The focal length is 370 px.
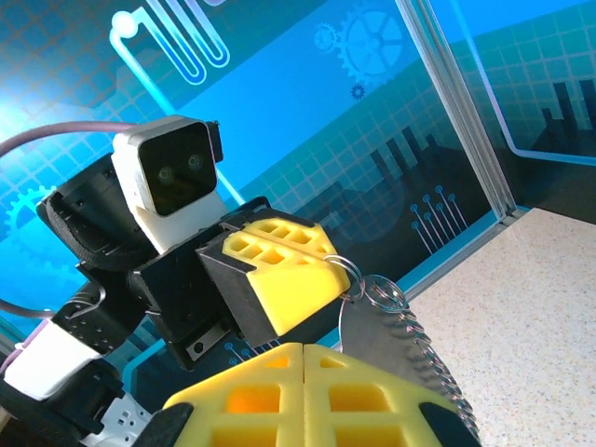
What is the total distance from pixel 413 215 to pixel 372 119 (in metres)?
0.25

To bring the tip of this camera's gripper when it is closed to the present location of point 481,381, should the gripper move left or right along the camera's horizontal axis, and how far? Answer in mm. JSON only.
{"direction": "right", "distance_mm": 288}

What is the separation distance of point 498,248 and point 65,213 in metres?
0.80

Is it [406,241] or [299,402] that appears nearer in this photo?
[299,402]

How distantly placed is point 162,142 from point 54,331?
26.2cm

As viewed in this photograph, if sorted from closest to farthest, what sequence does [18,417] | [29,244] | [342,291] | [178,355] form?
1. [342,291]
2. [178,355]
3. [18,417]
4. [29,244]

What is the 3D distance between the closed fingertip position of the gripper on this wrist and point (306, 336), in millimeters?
829

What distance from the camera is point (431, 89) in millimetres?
776

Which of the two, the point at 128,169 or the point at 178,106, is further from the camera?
the point at 178,106

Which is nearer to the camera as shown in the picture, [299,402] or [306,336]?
[299,402]

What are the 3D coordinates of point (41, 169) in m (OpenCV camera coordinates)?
(-0.464, -0.103, 0.649)

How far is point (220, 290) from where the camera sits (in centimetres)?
18.3

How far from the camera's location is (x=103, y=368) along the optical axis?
467 millimetres

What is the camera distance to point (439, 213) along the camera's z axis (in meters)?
0.87

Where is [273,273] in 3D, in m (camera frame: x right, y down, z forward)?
(-0.011, 0.020, 0.156)

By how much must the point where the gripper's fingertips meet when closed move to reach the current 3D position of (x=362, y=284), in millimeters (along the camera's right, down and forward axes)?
(27, -9, 72)

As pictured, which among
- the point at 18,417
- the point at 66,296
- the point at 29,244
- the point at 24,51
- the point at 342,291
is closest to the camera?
the point at 342,291

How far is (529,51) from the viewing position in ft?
1.89

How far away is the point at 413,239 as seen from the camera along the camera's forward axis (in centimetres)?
87.9

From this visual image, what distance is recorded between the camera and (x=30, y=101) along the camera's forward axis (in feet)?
2.02

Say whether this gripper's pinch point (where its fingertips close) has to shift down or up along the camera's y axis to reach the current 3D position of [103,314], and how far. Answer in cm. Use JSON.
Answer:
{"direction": "down", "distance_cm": 3.4}

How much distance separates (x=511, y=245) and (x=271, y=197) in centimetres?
51.6

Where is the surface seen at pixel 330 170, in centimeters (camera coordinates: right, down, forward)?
(6.6, -12.1, 78.1)

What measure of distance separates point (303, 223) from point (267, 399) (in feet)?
0.41

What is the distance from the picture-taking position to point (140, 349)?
796 millimetres

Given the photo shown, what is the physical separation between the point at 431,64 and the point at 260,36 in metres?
0.35

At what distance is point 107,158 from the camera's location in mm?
240
